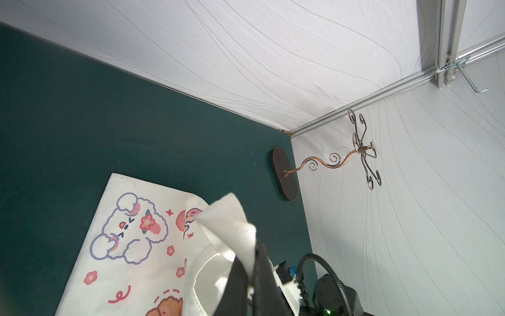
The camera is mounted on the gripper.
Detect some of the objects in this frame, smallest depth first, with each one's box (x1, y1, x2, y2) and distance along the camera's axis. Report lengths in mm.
- white cartoon print mat: [56, 174, 210, 316]; 353 mm
- copper metal mug tree: [270, 108, 382, 200]; 750 mm

